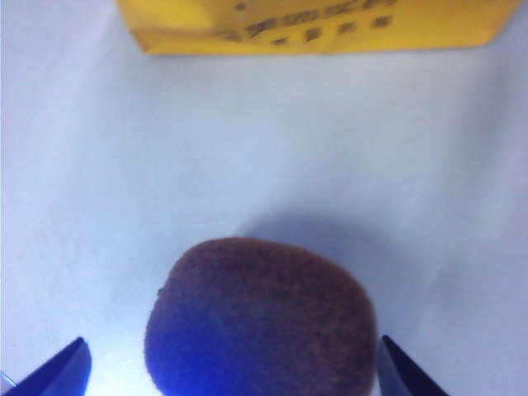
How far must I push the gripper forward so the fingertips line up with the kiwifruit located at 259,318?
0.006 m

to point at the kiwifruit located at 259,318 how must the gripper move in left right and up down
0.006 m right; 0.003 m up

